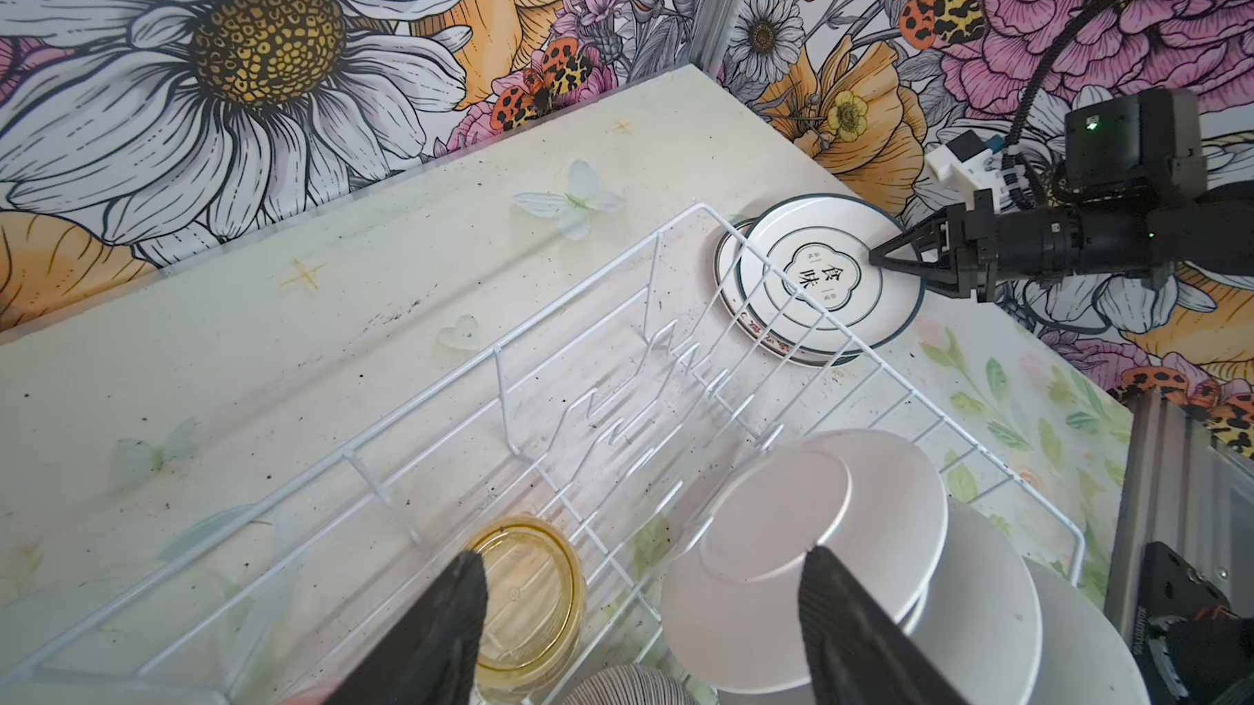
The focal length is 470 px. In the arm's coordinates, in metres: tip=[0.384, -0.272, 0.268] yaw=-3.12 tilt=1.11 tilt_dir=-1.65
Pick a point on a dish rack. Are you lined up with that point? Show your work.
Dish rack: at (595, 424)
Spot straight below the gripper: (574, 633)
Error right in the picture ~ 0.015 m
Error up in the picture ~ 0.140 m
Picture right, in the arm's axes = (cos(yaw), sin(yaw)) = (cos(-3.12), sin(-3.12)) = (-1.000, -0.022)
Picture up, in the arm's axes = (-sin(yaw), cos(yaw)) = (0.022, -1.000)
Move = error right * picture right + error up * picture up = 0.015 * (-1.000, -0.022) + 0.140 * (0.022, -1.000) = (-0.012, -0.140) m
Target = tip + move = (0.384, -0.272) + (-0.012, -0.140) = (0.372, -0.412) m
Distance to move = sqrt((-0.012)**2 + (-0.140)**2) = 0.141 m
Lined up (within 0.02 m)? 0.141 >= 0.02, so no
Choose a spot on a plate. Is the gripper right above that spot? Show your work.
Plate: at (848, 490)
Spot straight below the gripper: (574, 633)
Error right in the picture ~ 0.139 m
Error up in the picture ~ 0.060 m
Picture right, in the arm's axes = (cos(yaw), sin(yaw)) = (cos(-3.12), sin(-3.12)) = (-1.000, -0.022)
Picture up, in the arm's axes = (-sin(yaw), cos(yaw)) = (0.022, -1.000)
Move = error right * picture right + error up * picture up = 0.139 * (-1.000, -0.022) + 0.060 * (0.022, -1.000) = (-0.138, -0.063) m
Target = tip + move = (0.384, -0.272) + (-0.138, -0.063) = (0.246, -0.335) m
Distance to move = sqrt((-0.138)**2 + (-0.063)**2) = 0.152 m
Lined up (within 0.02 m)? 0.152 >= 0.02, so no
